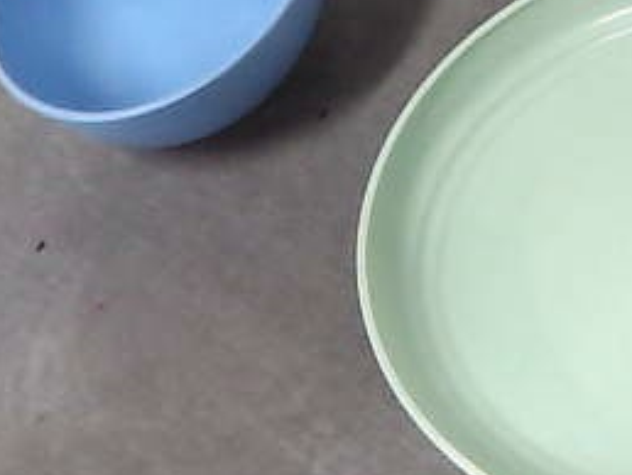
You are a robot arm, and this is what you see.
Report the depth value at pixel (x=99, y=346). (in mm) 397
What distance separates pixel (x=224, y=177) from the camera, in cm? 41.8
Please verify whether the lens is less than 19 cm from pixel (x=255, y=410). no
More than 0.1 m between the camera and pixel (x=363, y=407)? yes
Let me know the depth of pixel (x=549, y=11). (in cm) 38.9
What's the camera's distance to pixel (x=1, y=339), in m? 0.413
